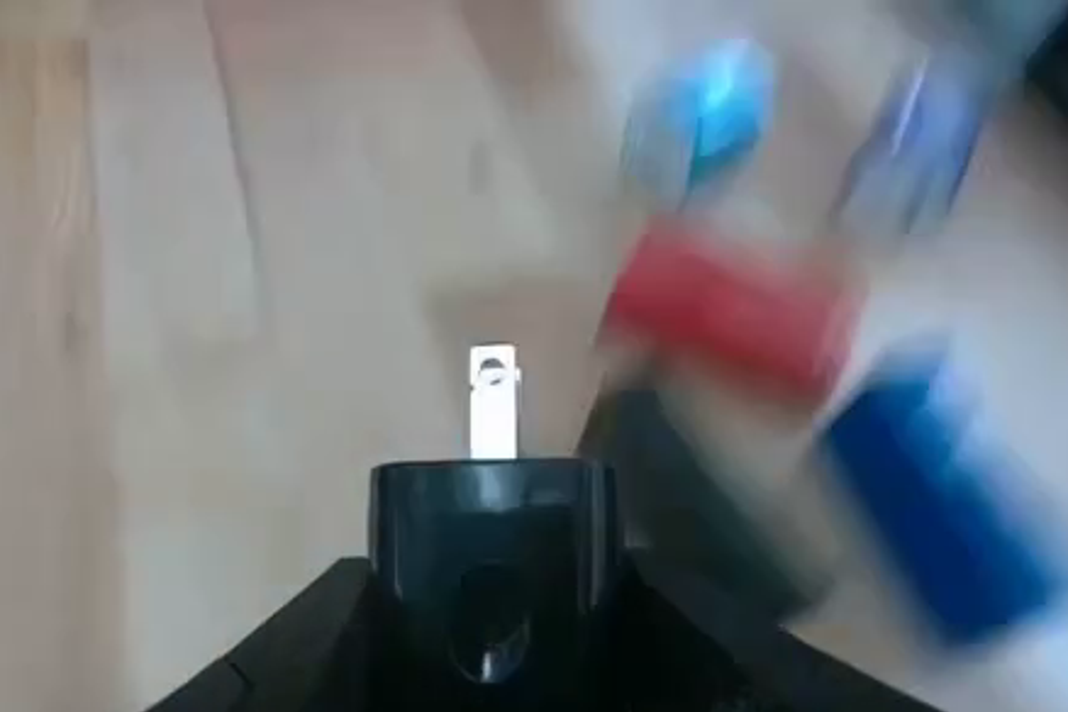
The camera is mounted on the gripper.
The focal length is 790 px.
What is the true length of the red block, not its size in pixels in centimetres? 6.1
So how far away from us is the red block in this picture in centimetres? 21.2
